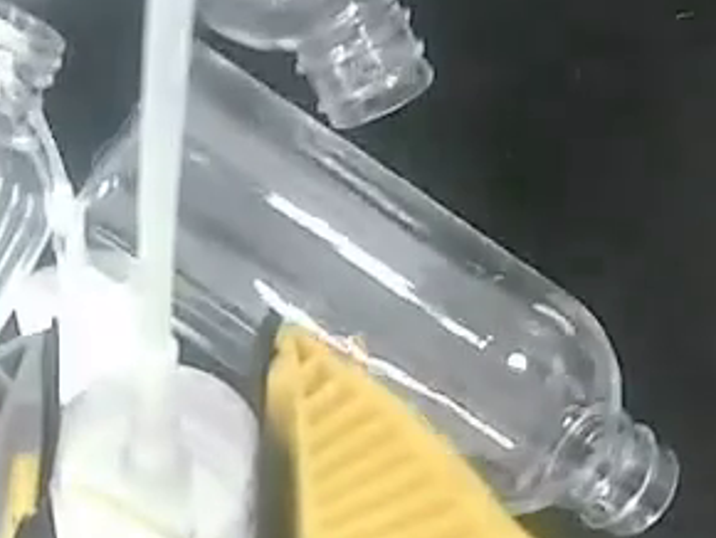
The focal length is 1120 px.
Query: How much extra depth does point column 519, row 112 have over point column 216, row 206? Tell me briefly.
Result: It's 32 mm deeper.
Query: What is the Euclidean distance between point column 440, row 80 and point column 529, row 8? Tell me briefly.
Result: That's roughly 20 mm.
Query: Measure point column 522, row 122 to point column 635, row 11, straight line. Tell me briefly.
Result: Around 27 mm, point to point.
